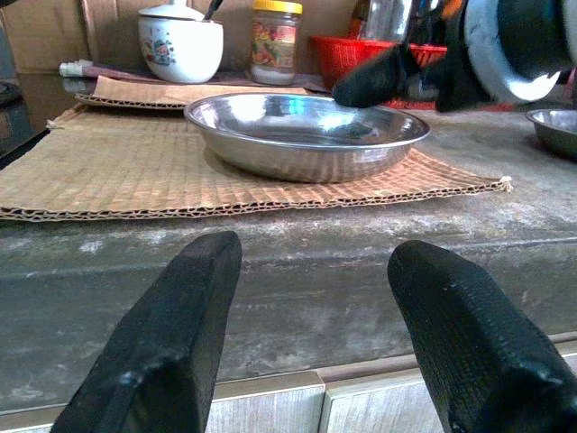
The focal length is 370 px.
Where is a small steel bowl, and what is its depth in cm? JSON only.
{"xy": [295, 149], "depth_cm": 18.6}
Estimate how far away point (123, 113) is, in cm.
33.6
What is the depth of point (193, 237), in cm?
16.5
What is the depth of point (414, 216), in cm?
19.8
